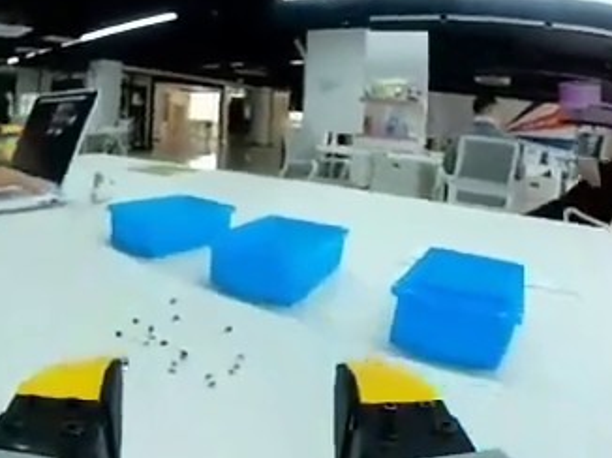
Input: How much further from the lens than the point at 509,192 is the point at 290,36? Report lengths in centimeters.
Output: Approx. 196.9 centimetres.
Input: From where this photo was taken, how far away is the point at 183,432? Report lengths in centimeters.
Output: Approx. 21.3 centimetres.
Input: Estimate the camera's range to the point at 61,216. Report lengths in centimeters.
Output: Approx. 61.6 centimetres.
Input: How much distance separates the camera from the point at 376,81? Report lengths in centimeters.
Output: Approx. 404.9 centimetres.
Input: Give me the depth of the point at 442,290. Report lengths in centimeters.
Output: Approx. 45.2 centimetres.
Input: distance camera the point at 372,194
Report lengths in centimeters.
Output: Approx. 114.5 centimetres.
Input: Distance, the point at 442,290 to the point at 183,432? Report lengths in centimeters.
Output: Approx. 33.7 centimetres.
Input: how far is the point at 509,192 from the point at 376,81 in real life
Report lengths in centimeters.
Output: Approx. 215.4 centimetres.
